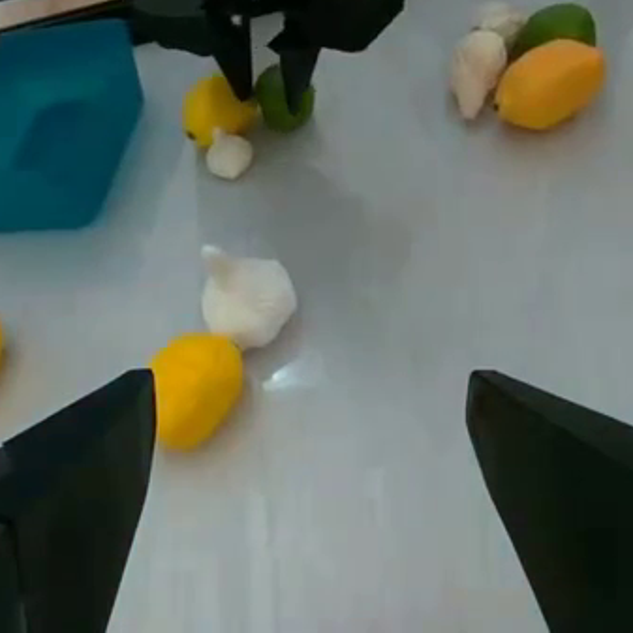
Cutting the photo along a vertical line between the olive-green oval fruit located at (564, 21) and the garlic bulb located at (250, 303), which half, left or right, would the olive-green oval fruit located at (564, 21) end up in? Right.
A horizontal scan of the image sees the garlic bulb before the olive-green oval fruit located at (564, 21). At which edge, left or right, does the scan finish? Right.
